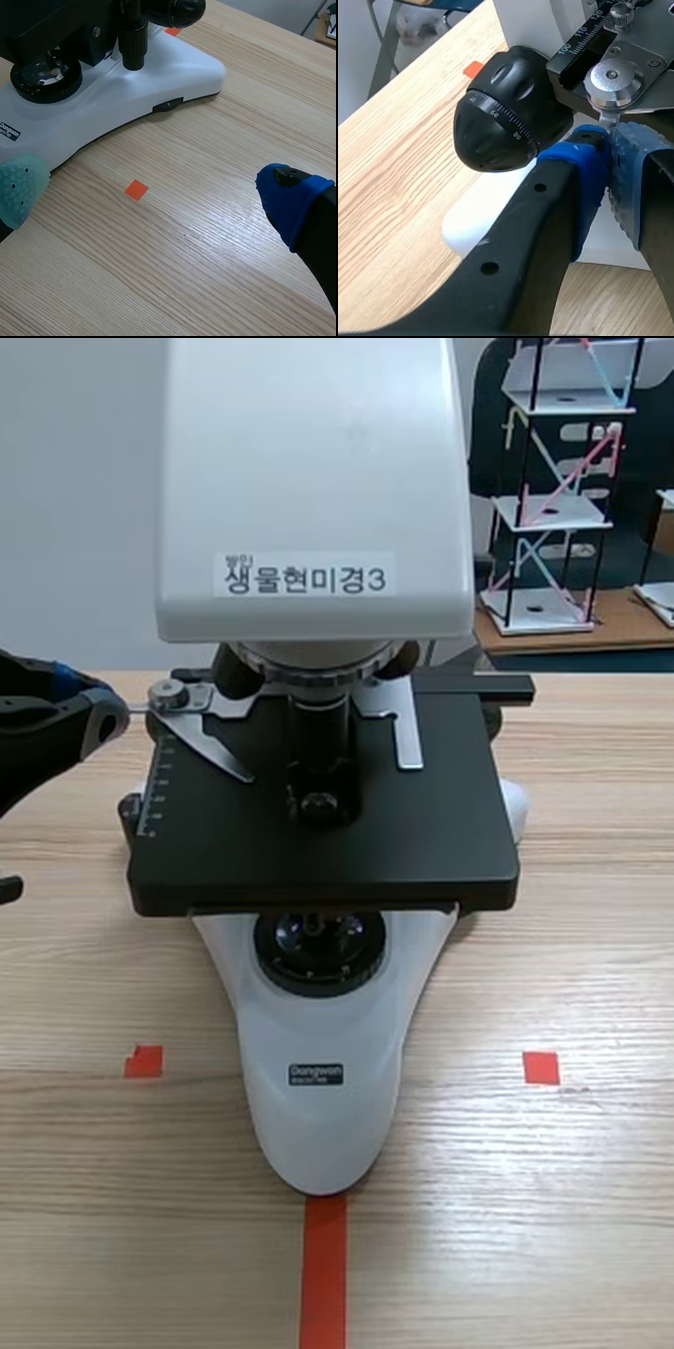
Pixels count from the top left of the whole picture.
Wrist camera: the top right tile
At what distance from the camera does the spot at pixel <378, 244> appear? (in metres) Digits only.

0.353

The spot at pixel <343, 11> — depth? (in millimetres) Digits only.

1298

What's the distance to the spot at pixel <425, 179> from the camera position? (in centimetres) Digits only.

37.3

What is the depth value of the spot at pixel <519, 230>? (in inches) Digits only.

3.1

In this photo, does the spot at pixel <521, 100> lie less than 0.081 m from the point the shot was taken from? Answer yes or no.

no

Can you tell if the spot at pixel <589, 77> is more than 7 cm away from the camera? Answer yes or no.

yes

